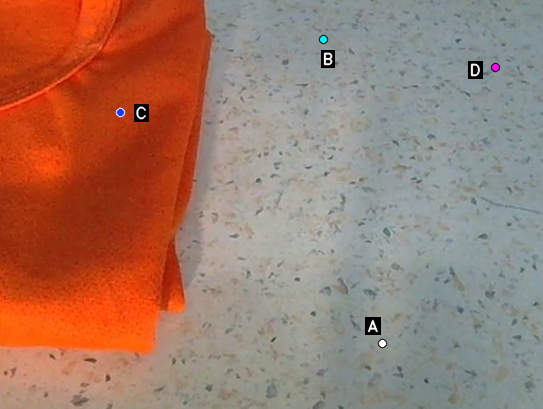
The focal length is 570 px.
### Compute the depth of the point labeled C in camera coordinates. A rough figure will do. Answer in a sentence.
From the viewpoint of this photo, the point labeled C is 19 cm away.

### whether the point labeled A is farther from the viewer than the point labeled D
no

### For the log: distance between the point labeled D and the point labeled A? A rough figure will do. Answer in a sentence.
Taking depth into account, the point labeled D and the point labeled A are 16 cm apart.

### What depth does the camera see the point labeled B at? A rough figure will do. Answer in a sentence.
The z-distance from the camera to the point labeled B is 27 cm.

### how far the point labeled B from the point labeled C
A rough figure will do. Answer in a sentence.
In the real scene, the point labeled B and the point labeled C are separated by 12 cm, point to point.

